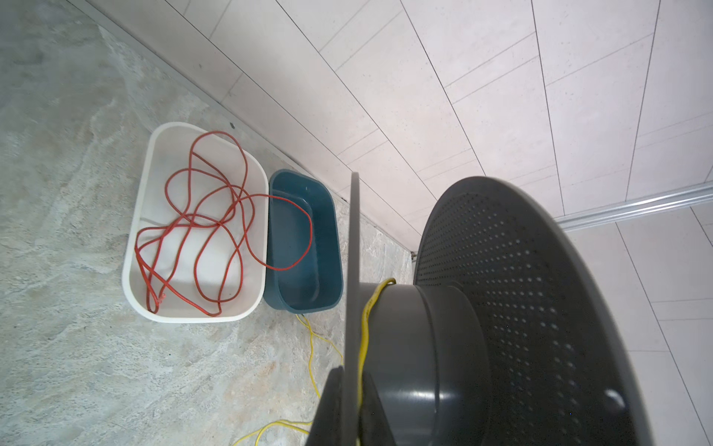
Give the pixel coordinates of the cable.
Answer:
(364, 332)

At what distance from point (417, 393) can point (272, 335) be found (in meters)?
0.38

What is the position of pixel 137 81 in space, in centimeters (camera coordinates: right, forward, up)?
(-30.0, 36.3, 21.4)

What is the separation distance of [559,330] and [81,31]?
555 mm

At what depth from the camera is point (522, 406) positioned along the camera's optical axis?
0.09 meters

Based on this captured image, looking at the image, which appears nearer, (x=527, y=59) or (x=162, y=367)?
(x=162, y=367)

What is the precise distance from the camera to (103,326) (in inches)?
10.97

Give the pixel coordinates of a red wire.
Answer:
(220,223)

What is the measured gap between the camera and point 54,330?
0.25 metres

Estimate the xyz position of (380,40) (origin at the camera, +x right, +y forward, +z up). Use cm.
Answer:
(5.4, 37.7, 27.9)

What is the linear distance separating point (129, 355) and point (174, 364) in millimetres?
50

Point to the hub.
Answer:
[417,340]

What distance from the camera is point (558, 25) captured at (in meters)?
0.34

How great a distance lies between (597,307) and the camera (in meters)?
0.07

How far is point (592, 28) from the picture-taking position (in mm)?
344

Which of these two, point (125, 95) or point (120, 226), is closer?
point (120, 226)

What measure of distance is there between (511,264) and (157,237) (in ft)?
1.29

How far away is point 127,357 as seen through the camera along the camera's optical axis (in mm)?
287

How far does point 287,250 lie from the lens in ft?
1.64

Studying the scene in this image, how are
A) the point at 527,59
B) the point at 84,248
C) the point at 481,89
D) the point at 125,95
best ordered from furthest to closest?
1. the point at 481,89
2. the point at 527,59
3. the point at 125,95
4. the point at 84,248
